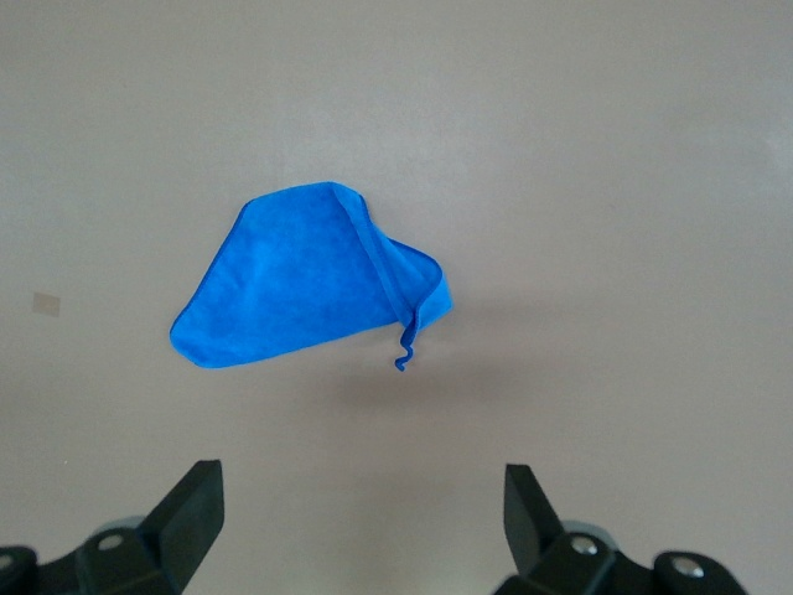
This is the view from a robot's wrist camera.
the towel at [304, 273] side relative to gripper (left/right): left
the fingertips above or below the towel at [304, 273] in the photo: below
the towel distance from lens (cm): 55
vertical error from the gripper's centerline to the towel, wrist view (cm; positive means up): 4
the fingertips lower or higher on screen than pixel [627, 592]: higher
